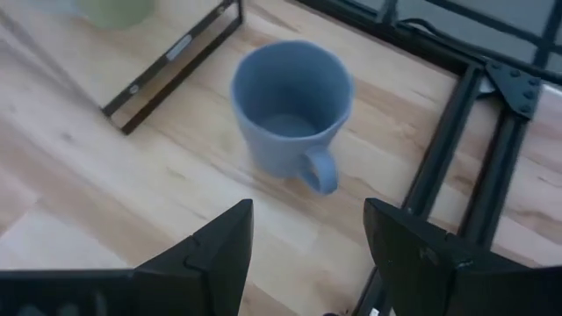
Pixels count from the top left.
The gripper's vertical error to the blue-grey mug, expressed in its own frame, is 0.025 m up.
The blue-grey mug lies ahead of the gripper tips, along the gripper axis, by 0.173 m.
